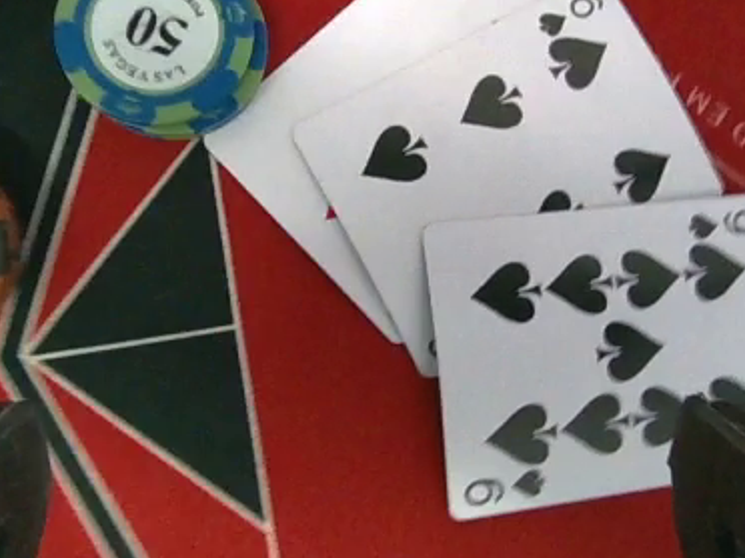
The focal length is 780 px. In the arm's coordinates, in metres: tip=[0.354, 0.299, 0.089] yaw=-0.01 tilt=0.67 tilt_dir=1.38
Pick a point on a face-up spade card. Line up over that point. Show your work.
Face-up spade card: at (583, 321)
Where the gripper would land: (311, 402)
Gap right in the image ≈ 0.060 m
Gap up in the image ≈ 0.017 m
Image right, in the arm's axes = (cos(yaw), sin(yaw)) = (cos(-0.01), sin(-0.01)) = (1.000, -0.010)
Image up, in the arm's axes = (-sin(yaw), cos(yaw)) = (0.010, 1.000)
Move = gap right × image right + gap up × image up = 0.060 × (1.000, -0.010) + 0.017 × (0.010, 1.000) = (0.060, 0.016) m
Target = tip + move = (0.354, 0.299) + (0.060, 0.016) = (0.414, 0.315) m
Distance to move = √(0.060² + 0.016²) = 0.062 m
Lined up before moving (within 0.02 m)? 0.062 ≥ 0.02, so no
